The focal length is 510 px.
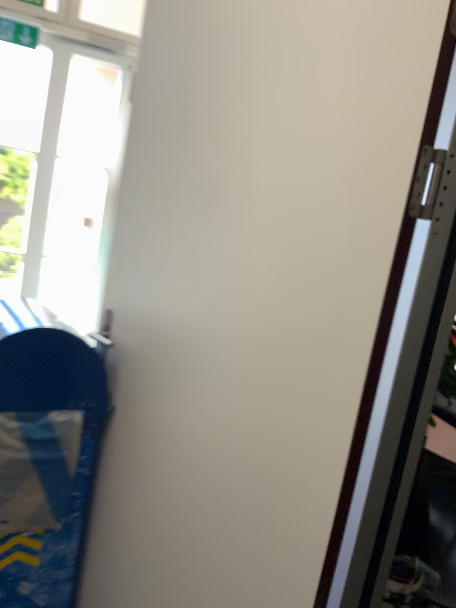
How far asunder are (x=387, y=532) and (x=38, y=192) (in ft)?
12.1

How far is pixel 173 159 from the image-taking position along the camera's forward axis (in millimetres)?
1322

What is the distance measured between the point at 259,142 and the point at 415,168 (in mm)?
366

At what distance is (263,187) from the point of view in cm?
109

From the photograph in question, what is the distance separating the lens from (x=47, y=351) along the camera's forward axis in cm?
135

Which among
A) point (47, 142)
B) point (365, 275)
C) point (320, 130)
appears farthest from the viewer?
point (47, 142)

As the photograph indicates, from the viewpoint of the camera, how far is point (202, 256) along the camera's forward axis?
1.23 m

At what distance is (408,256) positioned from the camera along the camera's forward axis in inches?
35.9

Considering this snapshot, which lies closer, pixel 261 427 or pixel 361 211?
pixel 361 211

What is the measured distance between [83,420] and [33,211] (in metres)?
2.94

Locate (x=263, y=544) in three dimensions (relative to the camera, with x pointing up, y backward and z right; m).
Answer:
(-0.49, -1.04, 0.07)

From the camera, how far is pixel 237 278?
1133 mm

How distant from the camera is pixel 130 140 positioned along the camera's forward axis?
1481 mm

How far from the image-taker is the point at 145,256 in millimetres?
1398

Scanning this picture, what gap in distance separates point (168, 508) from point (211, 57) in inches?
43.5

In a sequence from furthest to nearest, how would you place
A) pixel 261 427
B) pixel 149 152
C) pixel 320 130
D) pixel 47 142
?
1. pixel 47 142
2. pixel 149 152
3. pixel 261 427
4. pixel 320 130

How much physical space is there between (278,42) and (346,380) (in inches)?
27.9

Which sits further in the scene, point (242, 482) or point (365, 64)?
point (242, 482)

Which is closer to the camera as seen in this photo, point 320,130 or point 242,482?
point 320,130

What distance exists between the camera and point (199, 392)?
1208 millimetres

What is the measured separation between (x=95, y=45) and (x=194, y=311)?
3.43 meters

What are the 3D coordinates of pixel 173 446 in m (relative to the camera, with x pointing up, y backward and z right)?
(-0.36, -1.27, -0.14)

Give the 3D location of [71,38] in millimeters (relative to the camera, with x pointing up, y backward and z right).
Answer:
(1965, -3822, -1173)
